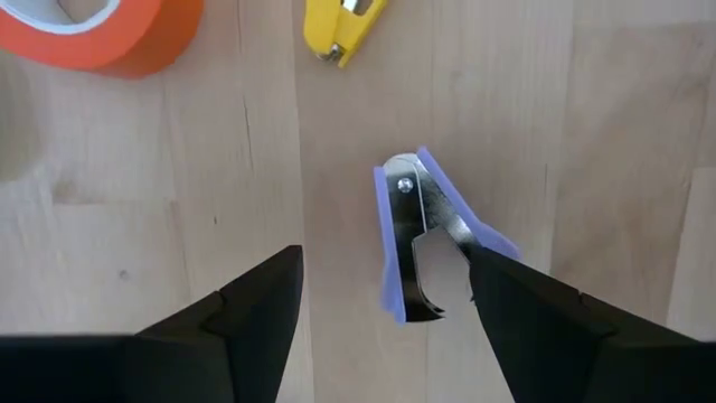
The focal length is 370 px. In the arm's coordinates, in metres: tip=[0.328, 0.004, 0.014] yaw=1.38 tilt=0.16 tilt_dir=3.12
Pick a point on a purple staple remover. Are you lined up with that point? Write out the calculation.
Purple staple remover: at (421, 202)
Spot straight below the gripper: (388, 249)
Offset right in the image ≈ 0.010 m
Offset up in the image ≈ 0.015 m
Image right, in the arm's axes = (cos(yaw), sin(yaw)) = (cos(1.38), sin(1.38)) = (0.190, 0.982)
Image up, in the arm's axes = (-sin(yaw), cos(yaw)) = (-0.982, 0.190)
Move = offset right × image right + offset up × image up = 0.010 × (0.190, 0.982) + 0.015 × (-0.982, 0.190) = (-0.013, 0.013) m
New position = tip + move = (0.328, 0.004) + (-0.013, 0.013) = (0.315, 0.017) m
Length of the move = √((-0.013)² + 0.013²) = 0.018 m
Lined up (within 0.02 m)? 0.018 < 0.02, so yes
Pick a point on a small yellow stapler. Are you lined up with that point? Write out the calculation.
Small yellow stapler: at (337, 28)
Spot straight below the gripper: (388, 249)
Offset right in the image ≈ -0.016 m
Offset up in the image ≈ 0.068 m
Image right, in the arm's axes = (cos(yaw), sin(yaw)) = (cos(1.38), sin(1.38)) = (0.190, 0.982)
Image up, in the arm's axes = (-sin(yaw), cos(yaw)) = (-0.982, 0.190)
Move = offset right × image right + offset up × image up = -0.016 × (0.190, 0.982) + 0.068 × (-0.982, 0.190) = (-0.070, -0.003) m
New position = tip + move = (0.328, 0.004) + (-0.070, -0.003) = (0.258, 0.001) m
Length of the move = √((-0.070)² + (-0.003)²) = 0.070 m
Lined up (within 0.02 m)? 0.070 ≥ 0.02, so no
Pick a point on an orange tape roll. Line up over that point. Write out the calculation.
Orange tape roll: at (132, 38)
Spot straight below the gripper: (388, 249)
Offset right in the image ≈ -0.074 m
Offset up in the image ≈ 0.064 m
Image right, in the arm's axes = (cos(yaw), sin(yaw)) = (cos(1.38), sin(1.38)) = (0.190, 0.982)
Image up, in the arm's axes = (-sin(yaw), cos(yaw)) = (-0.982, 0.190)
Move = offset right × image right + offset up × image up = -0.074 × (0.190, 0.982) + 0.064 × (-0.982, 0.190) = (-0.077, -0.061) m
New position = tip + move = (0.328, 0.004) + (-0.077, -0.061) = (0.251, -0.057) m
Length of the move = √((-0.077)² + (-0.061)²) = 0.098 m
Already lined up (within 0.02 m)? 0.098 ≥ 0.02, so no
